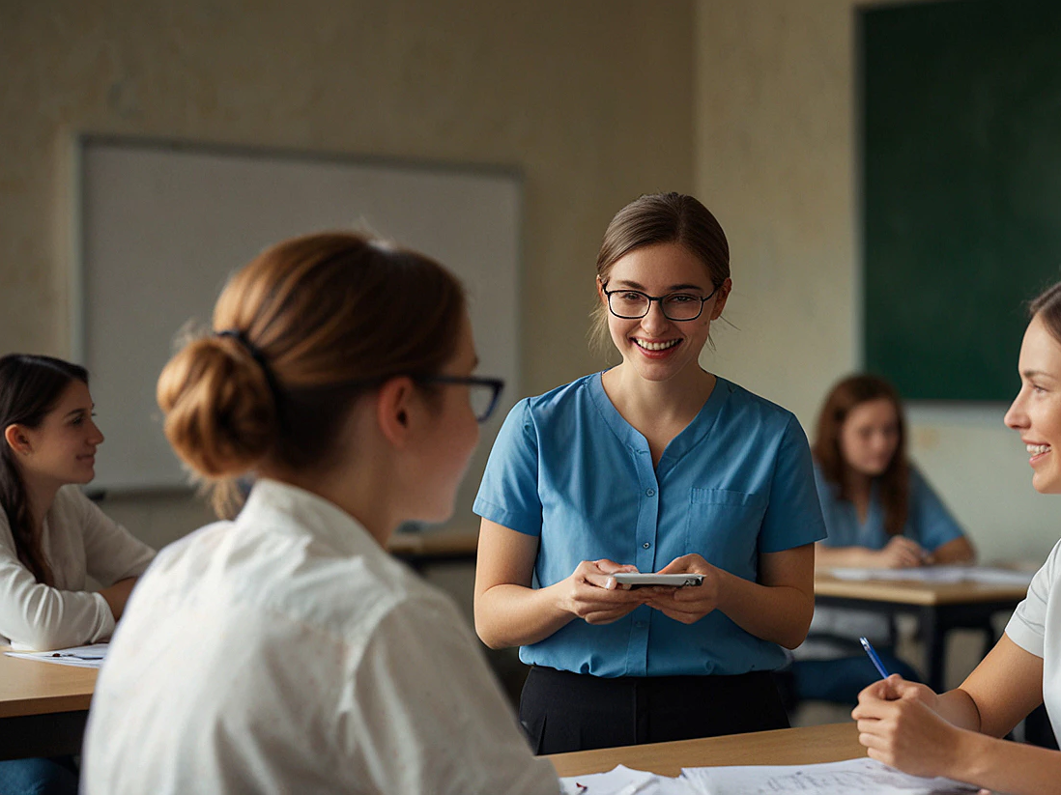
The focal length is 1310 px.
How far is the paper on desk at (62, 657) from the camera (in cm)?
258.0
